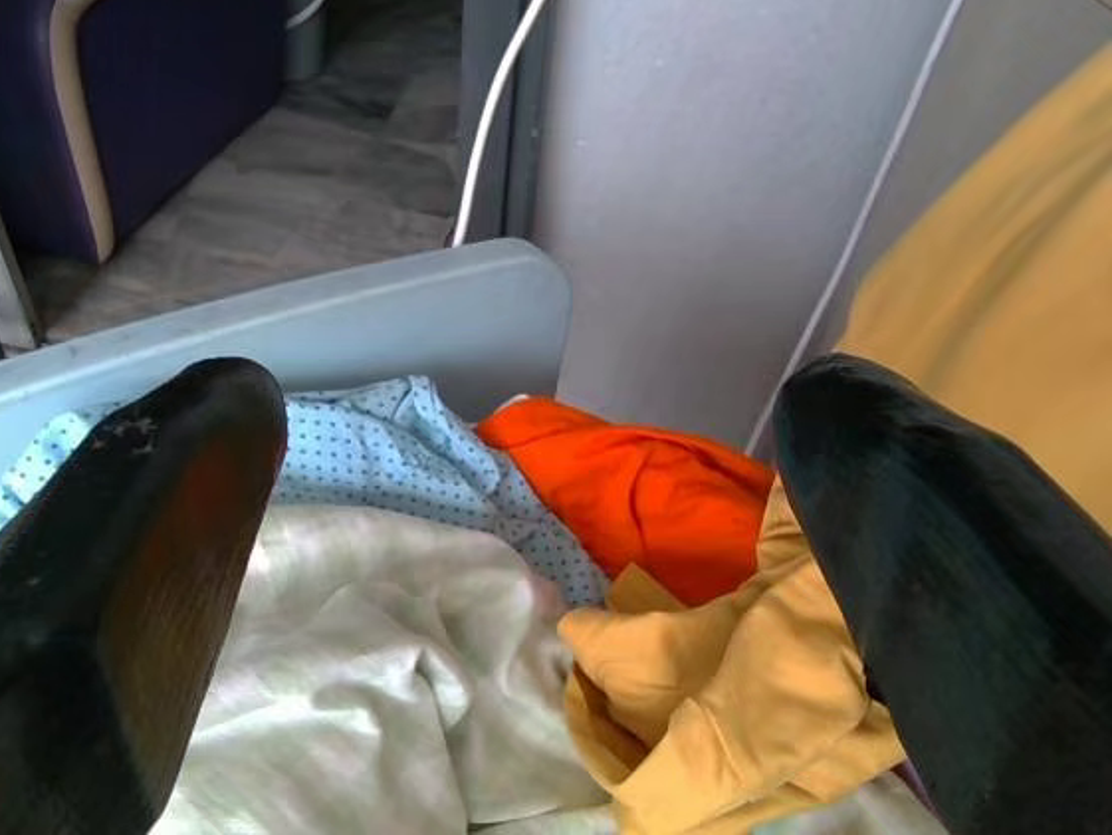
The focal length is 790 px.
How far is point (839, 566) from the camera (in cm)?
8.6
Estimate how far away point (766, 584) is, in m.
0.306
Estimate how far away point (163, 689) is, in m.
0.067
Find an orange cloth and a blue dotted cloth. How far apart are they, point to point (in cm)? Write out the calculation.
Orange cloth: pixel (665, 502), depth ~ 37.1 cm
Blue dotted cloth: pixel (379, 447), depth ~ 35.5 cm
Gap in the image plane ~ 13.5 cm
Depth gap = 37.1 - 35.5 = 1.6 cm
Distance = sqrt(gap in the image plane**2 + depth gap**2) = sqrt(13.5**2 + 1.6**2) = 13.6 cm
